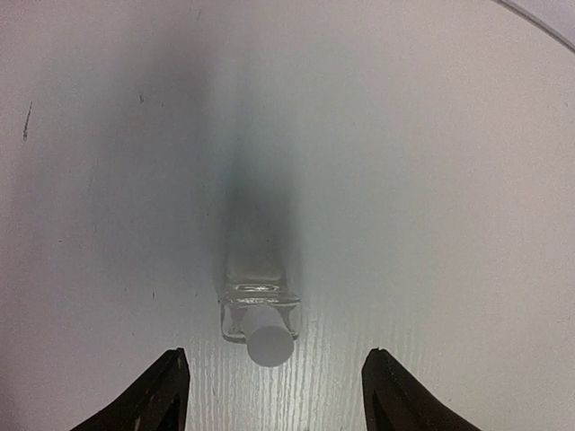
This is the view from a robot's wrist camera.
**Question:** Which is nearest the camera out of the point at column 356, row 78 and the point at column 135, row 330?
A: the point at column 356, row 78
B: the point at column 135, row 330
**Answer:** B: the point at column 135, row 330

**Question:** The point at column 207, row 306 — depth?
A: 0.158 meters
B: 0.083 meters
C: 0.043 meters
D: 0.023 meters
**Answer:** A: 0.158 meters

**Question:** Straight-line distance, the point at column 135, row 330 to the point at column 356, row 78?
A: 0.409 meters
B: 0.812 meters
C: 0.104 meters
D: 0.206 meters
**Answer:** D: 0.206 meters

**Question:** Estimate the camera's range to the point at column 393, row 102.
A: 0.530 meters
B: 0.314 meters
C: 0.186 meters
D: 0.894 meters
**Answer:** C: 0.186 meters

**Question:** I'm wondering how far the point at column 393, row 102 is from the point at column 167, row 38.
A: 0.316 meters
B: 0.222 meters
C: 0.156 meters
D: 0.451 meters
**Answer:** C: 0.156 meters

**Question:** Distance of the point at column 167, row 38 from the lens?
A: 0.361 meters
B: 0.171 meters
**Answer:** B: 0.171 meters

**Question:** Distance of the point at column 102, row 367 from the lens?
A: 0.145 meters
B: 0.261 meters
**Answer:** A: 0.145 meters

